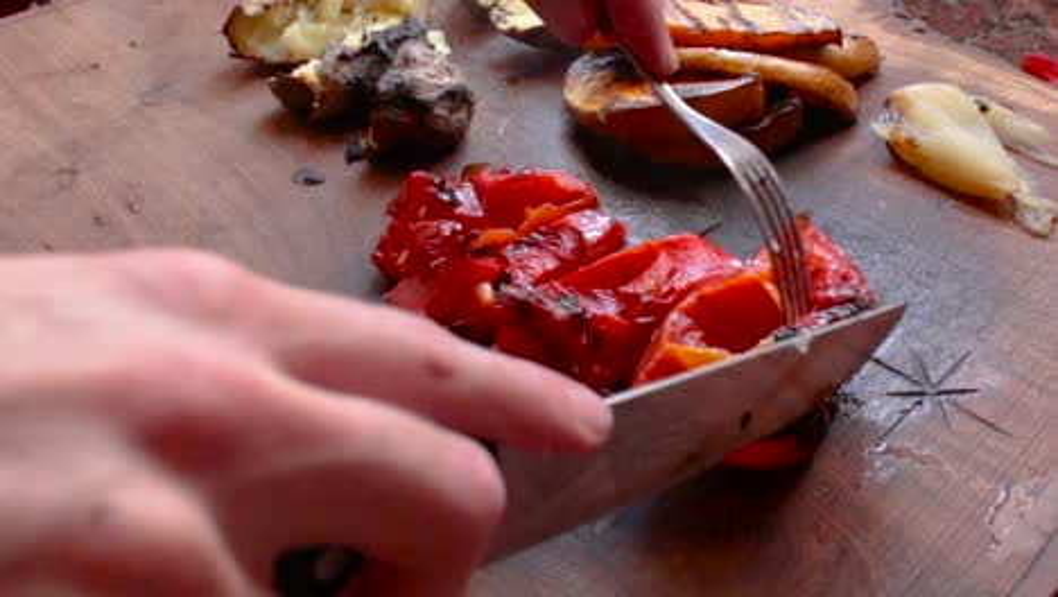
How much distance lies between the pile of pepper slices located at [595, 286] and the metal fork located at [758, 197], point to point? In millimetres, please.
59
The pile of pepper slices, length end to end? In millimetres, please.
155
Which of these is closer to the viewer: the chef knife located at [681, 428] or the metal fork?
chef knife
